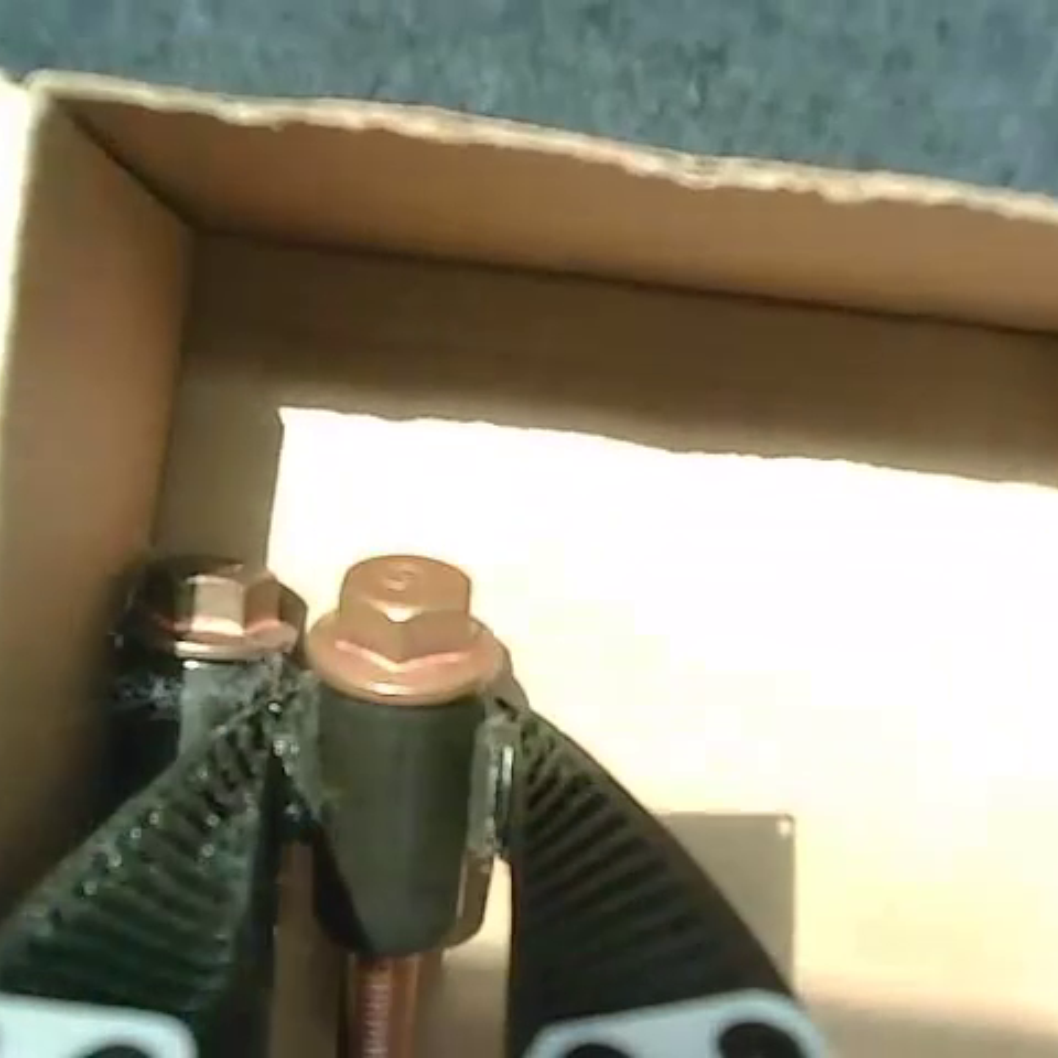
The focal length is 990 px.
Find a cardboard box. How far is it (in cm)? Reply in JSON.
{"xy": [759, 439], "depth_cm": 13.4}
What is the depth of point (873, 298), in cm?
12.6
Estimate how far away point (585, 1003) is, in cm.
7.9
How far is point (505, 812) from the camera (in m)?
0.11
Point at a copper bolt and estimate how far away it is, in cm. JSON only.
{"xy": [406, 640], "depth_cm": 10.6}
